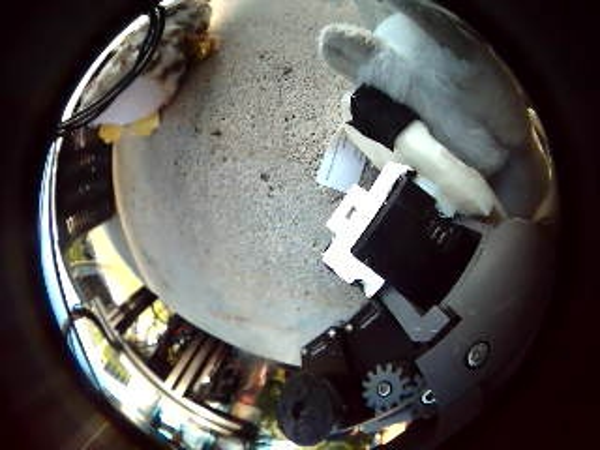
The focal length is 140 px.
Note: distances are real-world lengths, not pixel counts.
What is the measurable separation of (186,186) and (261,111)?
72mm

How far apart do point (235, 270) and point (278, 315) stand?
5.7 centimetres

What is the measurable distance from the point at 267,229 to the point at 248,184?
0.03 m

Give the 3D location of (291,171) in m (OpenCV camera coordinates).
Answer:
(-0.004, -0.025, 0.071)

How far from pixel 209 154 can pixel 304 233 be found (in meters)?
0.08

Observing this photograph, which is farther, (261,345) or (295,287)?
(261,345)

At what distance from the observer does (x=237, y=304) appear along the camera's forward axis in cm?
11.8

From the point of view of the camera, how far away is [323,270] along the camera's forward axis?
88 mm

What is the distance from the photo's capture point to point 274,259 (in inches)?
3.56

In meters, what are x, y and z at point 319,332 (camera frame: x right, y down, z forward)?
(0.020, 0.108, 0.115)

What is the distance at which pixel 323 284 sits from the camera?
0.299 ft

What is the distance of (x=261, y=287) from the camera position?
102 millimetres

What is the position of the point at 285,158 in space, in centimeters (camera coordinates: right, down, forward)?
(-0.7, -3.2, 6.9)

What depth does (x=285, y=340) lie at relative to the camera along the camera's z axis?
131 millimetres

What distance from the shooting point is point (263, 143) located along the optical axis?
6.8cm

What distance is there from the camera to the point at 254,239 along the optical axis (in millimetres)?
88

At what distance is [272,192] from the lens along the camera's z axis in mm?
76

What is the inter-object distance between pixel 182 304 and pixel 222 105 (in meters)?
0.25

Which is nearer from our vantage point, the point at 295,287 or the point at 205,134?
the point at 205,134

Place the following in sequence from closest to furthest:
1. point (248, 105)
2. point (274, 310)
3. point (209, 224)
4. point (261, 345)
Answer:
point (248, 105) < point (209, 224) < point (274, 310) < point (261, 345)

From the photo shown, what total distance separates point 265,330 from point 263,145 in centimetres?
17.2

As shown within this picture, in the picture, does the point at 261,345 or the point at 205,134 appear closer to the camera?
the point at 205,134

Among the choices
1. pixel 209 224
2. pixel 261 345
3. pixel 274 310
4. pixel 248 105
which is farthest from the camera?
pixel 261 345
